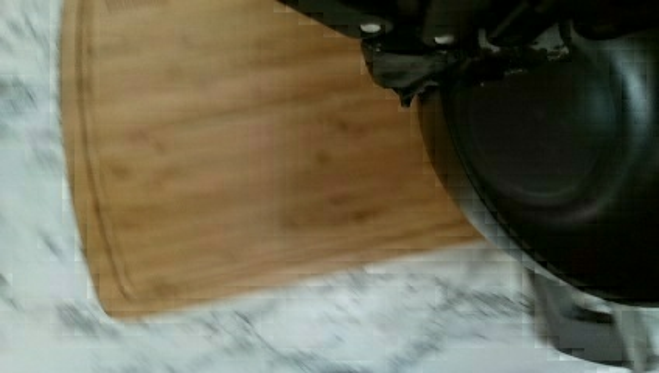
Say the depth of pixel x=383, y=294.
The camera is 35.3 cm from pixel x=383, y=294.
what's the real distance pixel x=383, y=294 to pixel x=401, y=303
It's about 1.5 cm.
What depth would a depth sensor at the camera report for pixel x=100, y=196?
34.9 cm, roughly.
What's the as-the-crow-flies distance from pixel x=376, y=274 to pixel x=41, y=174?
My estimate is 26.5 cm.
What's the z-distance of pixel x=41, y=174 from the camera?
Approximately 36.5 cm.
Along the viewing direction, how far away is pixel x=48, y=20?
Estimated at 39.5 cm.
